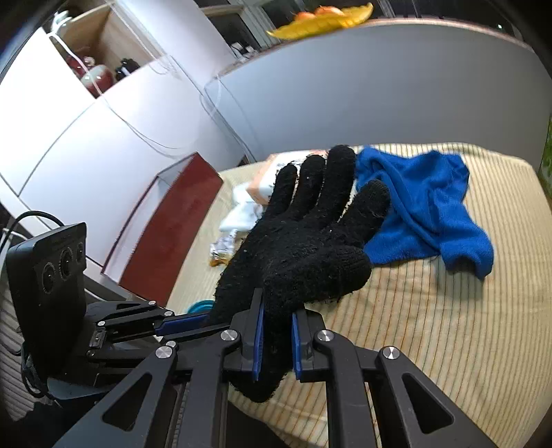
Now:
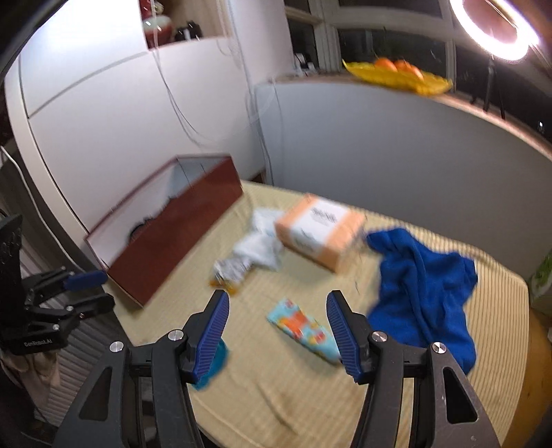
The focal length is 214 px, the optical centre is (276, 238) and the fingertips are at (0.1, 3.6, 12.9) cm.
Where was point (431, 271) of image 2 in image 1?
[412, 177]
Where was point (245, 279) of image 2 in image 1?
[235, 246]
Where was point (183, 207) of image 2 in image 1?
[177, 214]
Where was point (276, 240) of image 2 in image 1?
[256, 204]
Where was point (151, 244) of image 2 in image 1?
[159, 254]
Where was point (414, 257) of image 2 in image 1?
[384, 166]
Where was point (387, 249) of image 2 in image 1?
[358, 171]
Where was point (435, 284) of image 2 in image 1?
[421, 187]
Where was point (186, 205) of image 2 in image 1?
[179, 211]
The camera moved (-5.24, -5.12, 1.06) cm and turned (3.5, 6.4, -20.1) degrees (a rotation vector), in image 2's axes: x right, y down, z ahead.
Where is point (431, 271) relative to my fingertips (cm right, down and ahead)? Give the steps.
Same point in image 1: (412, 177)
Lens distortion: too large to triangulate
Estimated depth ≈ 24.8 cm
Right of the camera ≈ 22.4 cm
Down from the camera ≈ 4.7 cm
From the fingertips = (right, down, depth) - fingertips = (22.4, 4.7, 24.8) - (0.1, 3.6, 12.9) = (22.3, 1.1, 11.9) cm
Would the fingertips close on that exact spot? no
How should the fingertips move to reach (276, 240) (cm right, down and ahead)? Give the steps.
Same point in image 1: (256, 204)
Lens distortion: small
With the camera's turn undone = (256, 204) rotated by (-3.5, -6.4, 20.1) degrees = (243, 208)
Disparity in x = 243 - 276 = -33 px
Pixels from centre = 243 - 276 = -33 px
Depth = (focal length × move right - pixels from centre × move ahead) / disparity = (214 × (-5.24) - (-33) × 1.06) / (-33) = (-1121.36 - (-34.98)) / (-33) = -1086.38 / (-33) = 32.9 cm
Right of the camera = (x - centre x) × depth / focal length = (276 - 276) × 32.9 / 214 = 0.0 cm
Down from the camera = (y - centre y) × depth / focal length = (240 - 238) × 32.9 / 214 = 0.3 cm
From the fingertips = (right, down, depth) - fingertips = (0.0, 0.3, 32.9) - (0.1, 3.6, 12.9) = (-0.1, -3.3, 20.0) cm
Would the fingertips close on that exact spot? no
